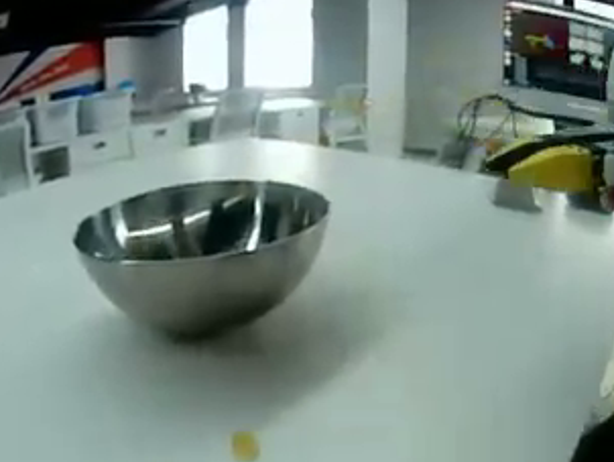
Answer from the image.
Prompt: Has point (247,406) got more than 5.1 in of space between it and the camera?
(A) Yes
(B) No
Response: (A) Yes

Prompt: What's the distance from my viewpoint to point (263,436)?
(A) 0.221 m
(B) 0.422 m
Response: (A) 0.221 m

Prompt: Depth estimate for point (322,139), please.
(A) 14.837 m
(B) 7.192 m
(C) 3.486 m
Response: (C) 3.486 m

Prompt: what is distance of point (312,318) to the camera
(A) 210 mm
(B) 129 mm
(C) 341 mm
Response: (C) 341 mm

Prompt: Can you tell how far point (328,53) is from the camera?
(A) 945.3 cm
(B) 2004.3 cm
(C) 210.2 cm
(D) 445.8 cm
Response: (D) 445.8 cm

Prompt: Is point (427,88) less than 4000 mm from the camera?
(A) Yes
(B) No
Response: (B) No

